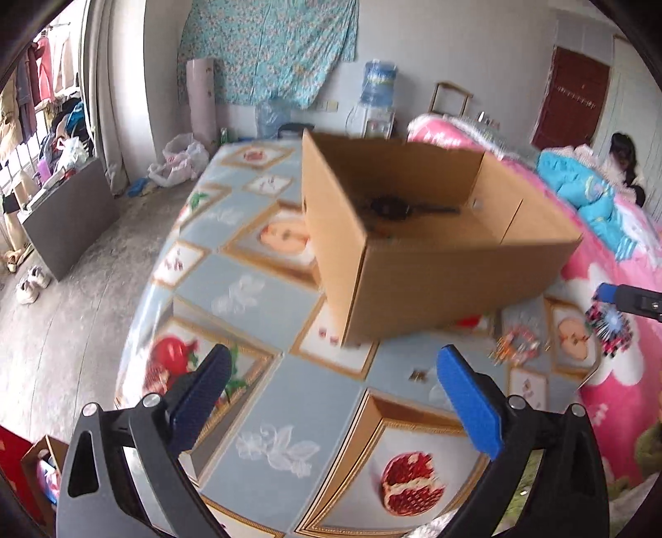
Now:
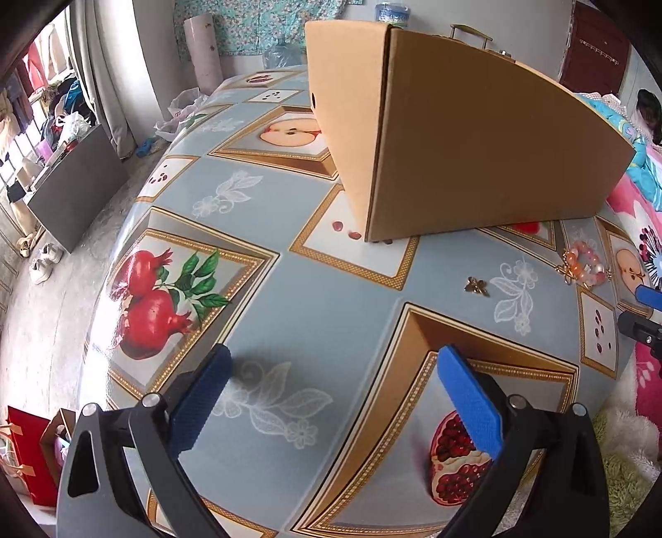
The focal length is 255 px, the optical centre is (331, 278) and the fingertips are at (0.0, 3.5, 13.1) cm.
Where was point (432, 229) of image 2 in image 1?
[390, 334]
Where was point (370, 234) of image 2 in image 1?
[346, 341]
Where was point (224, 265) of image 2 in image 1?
[241, 358]
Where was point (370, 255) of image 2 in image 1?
[344, 356]
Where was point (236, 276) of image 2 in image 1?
[252, 367]
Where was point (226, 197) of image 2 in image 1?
[238, 299]
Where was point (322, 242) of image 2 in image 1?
[311, 346]
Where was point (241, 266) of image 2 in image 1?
[254, 359]
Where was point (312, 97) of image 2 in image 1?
[303, 200]
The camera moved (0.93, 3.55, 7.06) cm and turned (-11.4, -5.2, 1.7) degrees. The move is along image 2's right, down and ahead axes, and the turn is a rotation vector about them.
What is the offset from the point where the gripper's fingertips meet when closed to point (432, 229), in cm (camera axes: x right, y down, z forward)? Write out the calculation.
In image 1: (390, 334)
Lens distortion: too large to triangulate
Estimated depth ≈ 14.5 cm
Right of the camera ≈ 6.1 cm
Down from the camera ≈ -3.0 cm
From the fingertips = (right, down, depth) − fingertips = (6.1, -3.0, 14.5) − (0.0, 3.5, 13.1) = (6.1, -6.5, 1.4) cm
Would the fingertips close on that exact spot? no
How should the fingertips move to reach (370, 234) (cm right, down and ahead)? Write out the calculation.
In image 1: (346, 341)
Lens distortion: small
Without the rotation = (346, 341) rotated by (11.4, 5.2, -1.7) degrees = (370, 289)
Disparity in y = 289 − 234 = 55 px
Pixels from centre = 289 − 278 = 11 px
Depth = (focal length × move down − pixels from centre × move ahead) ÷ disparity = (255 × 3.55 − 11 × 7.06) ÷ 55 = (905.25 − 77.66) ÷ 55 = 827.59 ÷ 55 = 15.0 cm
Right of the camera = (x − centre x) × depth ÷ focal length = (370 − 331) × 15.0 ÷ 255 = 2.3 cm
Down from the camera = (y − centre y) × depth ÷ focal length = (234 − 278) × 15.0 ÷ 255 = -2.6 cm
From the fingertips = (right, down, depth) − fingertips = (2.3, -2.6, 15.0) − (0.0, 3.5, 13.1) = (2.3, -6.1, 1.9) cm
Would the fingertips close on that exact spot? no
